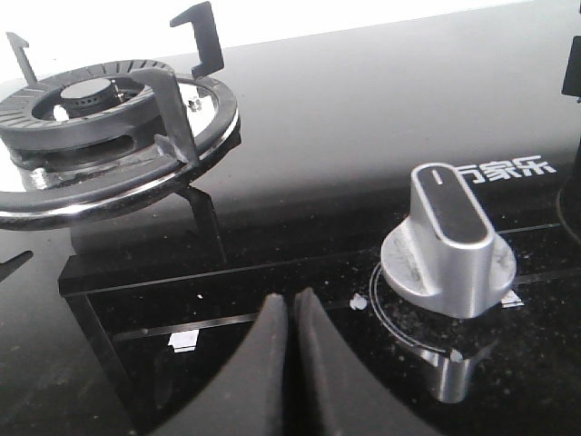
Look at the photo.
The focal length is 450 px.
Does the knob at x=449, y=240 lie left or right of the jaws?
That's right.
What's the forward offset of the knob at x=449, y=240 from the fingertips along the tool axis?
0.018 m ahead.
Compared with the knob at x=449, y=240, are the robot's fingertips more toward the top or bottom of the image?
The robot's fingertips are nearer the bottom of the image than the knob at x=449, y=240.
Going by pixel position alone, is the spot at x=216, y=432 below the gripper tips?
Yes.
